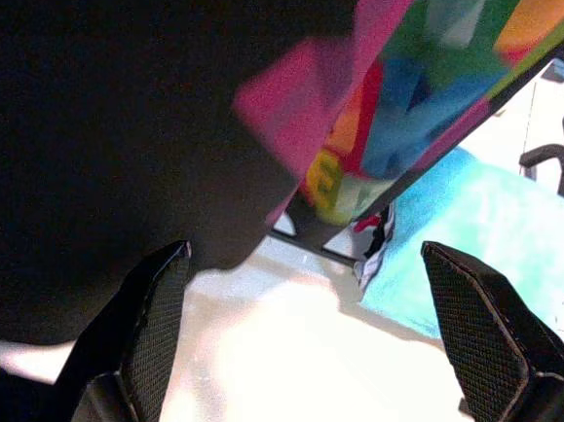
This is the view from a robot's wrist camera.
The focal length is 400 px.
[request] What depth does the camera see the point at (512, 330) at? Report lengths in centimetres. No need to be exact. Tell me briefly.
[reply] Maybe 7 centimetres.
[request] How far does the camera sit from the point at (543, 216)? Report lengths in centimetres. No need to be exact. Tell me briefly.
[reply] The point at (543, 216) sits about 46 centimetres away.
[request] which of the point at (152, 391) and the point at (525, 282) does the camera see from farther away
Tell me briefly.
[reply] The more distant is the point at (525, 282).
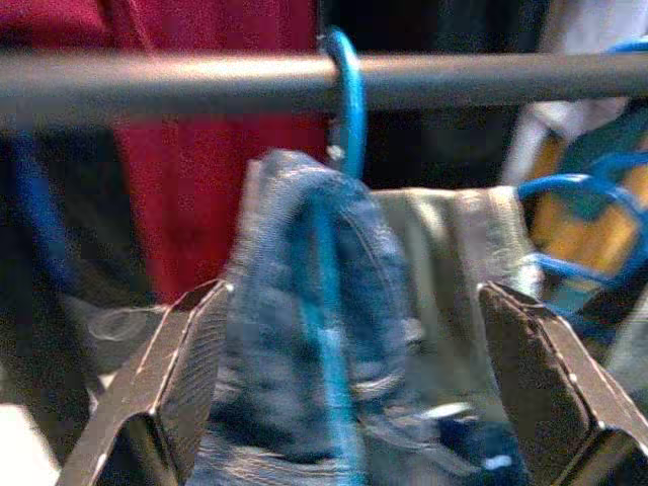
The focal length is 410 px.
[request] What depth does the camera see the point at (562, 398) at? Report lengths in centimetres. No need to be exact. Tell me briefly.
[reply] Maybe 7 centimetres.
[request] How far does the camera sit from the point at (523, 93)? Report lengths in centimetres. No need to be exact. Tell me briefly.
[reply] The point at (523, 93) sits about 19 centimetres away.
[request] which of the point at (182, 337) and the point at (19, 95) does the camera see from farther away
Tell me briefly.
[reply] The more distant is the point at (19, 95).
